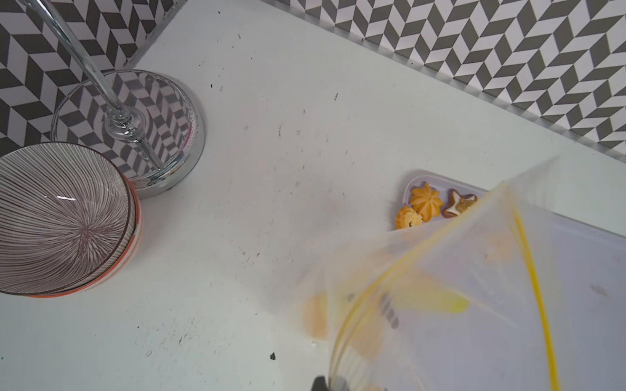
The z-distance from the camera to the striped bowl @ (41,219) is 25 centimetres.
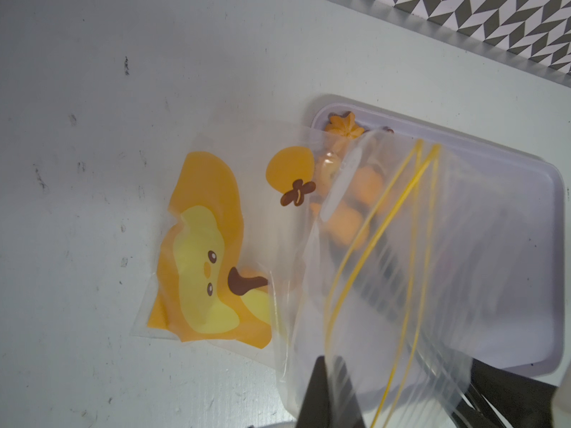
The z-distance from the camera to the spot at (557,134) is 34 centimetres.
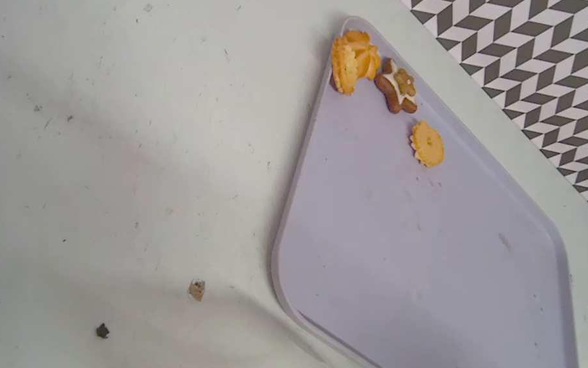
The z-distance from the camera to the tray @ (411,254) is 39 centimetres.
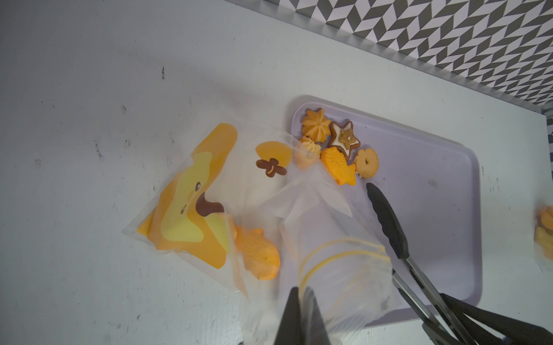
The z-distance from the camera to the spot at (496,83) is 42 centimetres.
